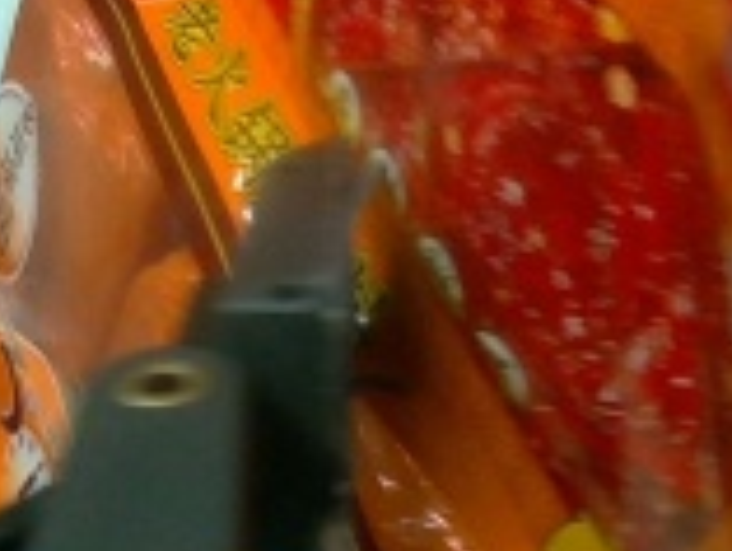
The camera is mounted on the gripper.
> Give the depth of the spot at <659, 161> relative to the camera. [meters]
0.076 meters
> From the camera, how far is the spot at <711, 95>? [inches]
2.8 inches
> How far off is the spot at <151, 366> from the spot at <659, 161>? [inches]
1.6 inches
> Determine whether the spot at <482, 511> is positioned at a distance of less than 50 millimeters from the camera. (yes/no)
no
